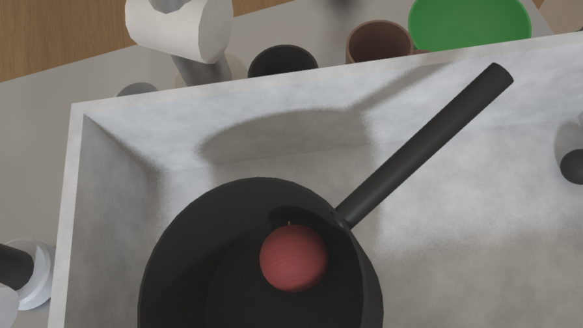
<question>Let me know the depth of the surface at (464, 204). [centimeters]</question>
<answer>54.5</answer>
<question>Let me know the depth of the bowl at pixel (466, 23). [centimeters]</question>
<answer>64.6</answer>
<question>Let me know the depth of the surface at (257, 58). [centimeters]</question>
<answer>53.4</answer>
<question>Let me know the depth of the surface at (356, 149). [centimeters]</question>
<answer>58.6</answer>
